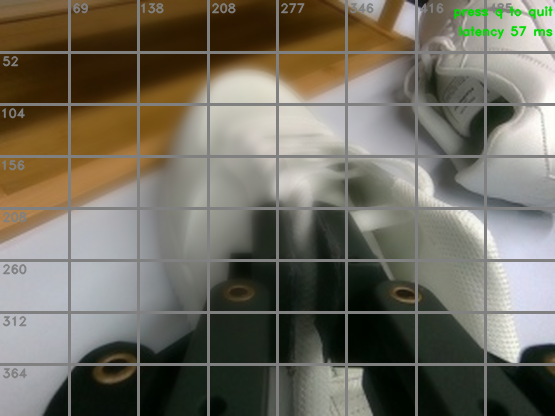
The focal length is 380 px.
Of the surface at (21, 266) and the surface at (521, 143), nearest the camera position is the surface at (21, 266).
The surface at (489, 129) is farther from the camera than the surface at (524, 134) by 55 millimetres.
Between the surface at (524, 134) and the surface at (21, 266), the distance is 299 millimetres.
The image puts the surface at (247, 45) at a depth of 366 millimetres.
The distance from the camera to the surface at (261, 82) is 226 millimetres.
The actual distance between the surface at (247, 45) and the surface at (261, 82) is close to 165 millimetres.
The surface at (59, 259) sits 187 millimetres from the camera.
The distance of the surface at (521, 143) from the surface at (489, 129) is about 59 millimetres.
